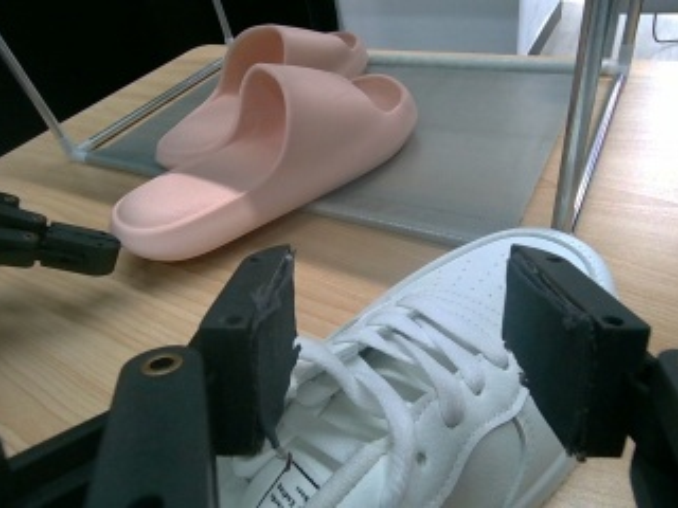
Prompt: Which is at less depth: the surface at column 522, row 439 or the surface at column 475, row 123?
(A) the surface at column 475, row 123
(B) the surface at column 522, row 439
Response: B

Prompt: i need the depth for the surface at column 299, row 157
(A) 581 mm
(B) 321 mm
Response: B

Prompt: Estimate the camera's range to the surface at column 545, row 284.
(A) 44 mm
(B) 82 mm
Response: B

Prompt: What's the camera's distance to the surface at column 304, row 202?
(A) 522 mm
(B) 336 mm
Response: B

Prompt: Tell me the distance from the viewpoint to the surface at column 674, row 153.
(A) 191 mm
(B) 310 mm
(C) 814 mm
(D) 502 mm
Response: B

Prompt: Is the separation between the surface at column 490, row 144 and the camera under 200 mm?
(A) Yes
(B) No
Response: B

